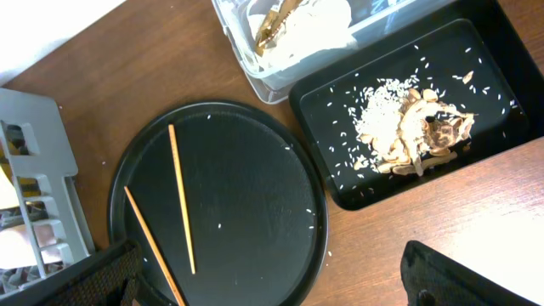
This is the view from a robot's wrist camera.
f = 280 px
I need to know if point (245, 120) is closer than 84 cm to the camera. Yes
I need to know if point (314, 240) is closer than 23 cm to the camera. No
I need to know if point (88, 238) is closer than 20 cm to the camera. No
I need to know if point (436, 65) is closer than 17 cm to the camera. No
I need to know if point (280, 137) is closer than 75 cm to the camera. Yes
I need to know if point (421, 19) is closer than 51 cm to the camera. Yes
